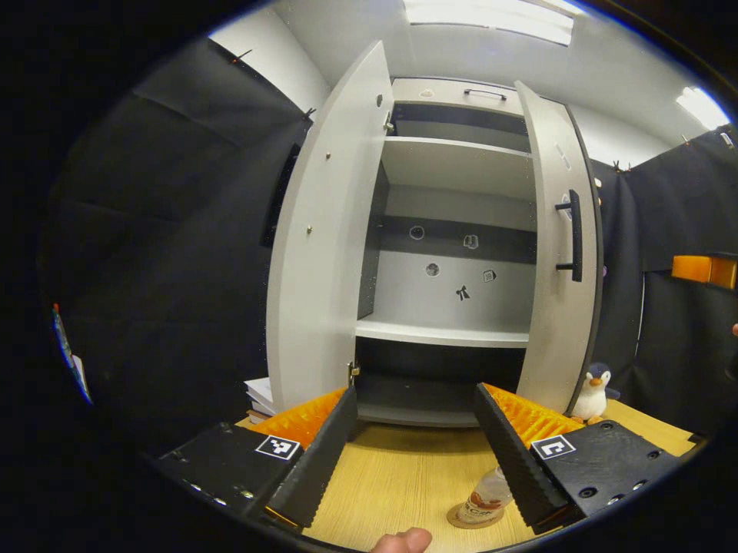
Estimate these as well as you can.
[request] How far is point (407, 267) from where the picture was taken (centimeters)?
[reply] 69.7 cm
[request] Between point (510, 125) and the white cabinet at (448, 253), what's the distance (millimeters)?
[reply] 456 mm
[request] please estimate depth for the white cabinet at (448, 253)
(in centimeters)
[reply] 67.4 cm
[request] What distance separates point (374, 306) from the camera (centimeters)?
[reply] 71.7 cm
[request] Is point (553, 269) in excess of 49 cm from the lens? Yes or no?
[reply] no
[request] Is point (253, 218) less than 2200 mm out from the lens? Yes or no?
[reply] yes
